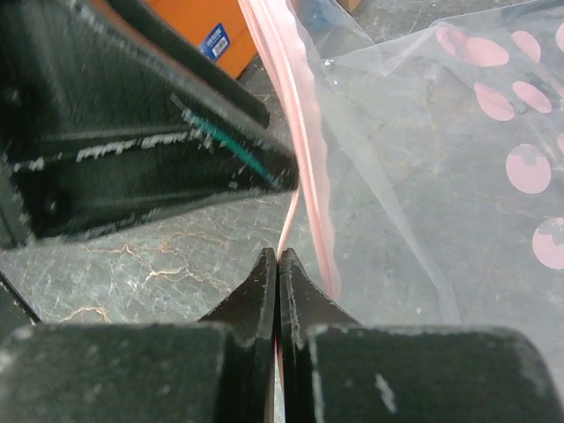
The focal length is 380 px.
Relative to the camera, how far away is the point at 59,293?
1.304 ft

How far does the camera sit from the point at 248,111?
0.590 feet

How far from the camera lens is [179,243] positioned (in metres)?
0.378

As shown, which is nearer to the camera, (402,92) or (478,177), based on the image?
(478,177)

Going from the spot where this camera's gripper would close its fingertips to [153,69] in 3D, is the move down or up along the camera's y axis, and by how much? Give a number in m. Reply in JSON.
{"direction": "up", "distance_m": 0.054}

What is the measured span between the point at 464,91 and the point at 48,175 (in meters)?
0.350

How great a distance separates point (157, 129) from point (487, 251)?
0.906ft

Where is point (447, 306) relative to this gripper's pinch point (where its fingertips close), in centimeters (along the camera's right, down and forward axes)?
(12.7, 5.5, 13.9)

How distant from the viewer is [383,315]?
0.299 metres

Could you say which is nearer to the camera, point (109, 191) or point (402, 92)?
point (109, 191)

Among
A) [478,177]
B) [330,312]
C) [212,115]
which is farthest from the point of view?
[478,177]

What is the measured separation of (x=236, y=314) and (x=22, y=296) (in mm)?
430

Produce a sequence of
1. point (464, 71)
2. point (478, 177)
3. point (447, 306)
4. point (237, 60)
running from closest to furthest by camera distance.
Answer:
point (447, 306) → point (478, 177) → point (464, 71) → point (237, 60)

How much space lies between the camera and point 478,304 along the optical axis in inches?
11.13

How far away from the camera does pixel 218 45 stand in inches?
14.13

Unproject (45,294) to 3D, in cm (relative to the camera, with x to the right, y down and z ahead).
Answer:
(-25.1, 8.9, 40.2)

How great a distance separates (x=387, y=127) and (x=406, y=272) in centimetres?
13.9

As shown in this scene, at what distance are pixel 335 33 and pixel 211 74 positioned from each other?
287 millimetres

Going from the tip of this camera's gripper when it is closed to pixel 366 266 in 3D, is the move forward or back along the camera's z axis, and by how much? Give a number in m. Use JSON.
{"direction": "forward", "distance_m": 0.168}

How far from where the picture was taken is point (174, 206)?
0.387ft

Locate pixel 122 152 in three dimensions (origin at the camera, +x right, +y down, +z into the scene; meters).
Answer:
(-0.045, -0.017, 0.108)

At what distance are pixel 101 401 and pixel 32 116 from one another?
0.308ft

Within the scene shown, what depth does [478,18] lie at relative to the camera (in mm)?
369

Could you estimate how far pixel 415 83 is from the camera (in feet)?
1.199

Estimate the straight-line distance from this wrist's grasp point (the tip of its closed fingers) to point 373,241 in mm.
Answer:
191

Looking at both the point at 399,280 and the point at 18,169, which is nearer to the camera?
the point at 18,169

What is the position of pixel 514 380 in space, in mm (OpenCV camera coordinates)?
(19, 14, 31)
